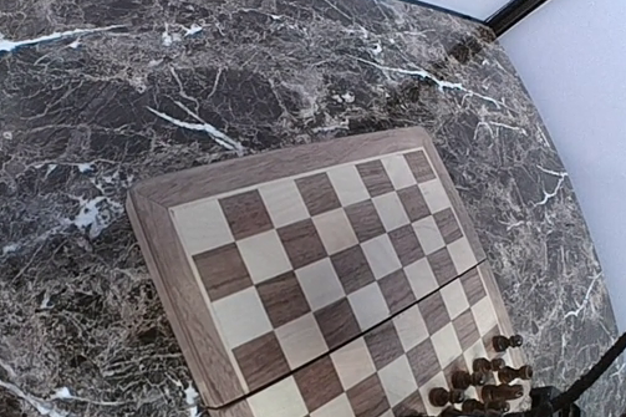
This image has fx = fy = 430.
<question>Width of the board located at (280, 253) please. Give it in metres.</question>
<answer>0.14 metres wide.</answer>
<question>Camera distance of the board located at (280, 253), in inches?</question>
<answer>11 inches or so.</answer>
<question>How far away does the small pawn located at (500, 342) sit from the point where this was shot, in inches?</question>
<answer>Close to 13 inches.</answer>
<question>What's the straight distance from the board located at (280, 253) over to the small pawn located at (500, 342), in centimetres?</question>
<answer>Roughly 22 centimetres in a straight line.</answer>
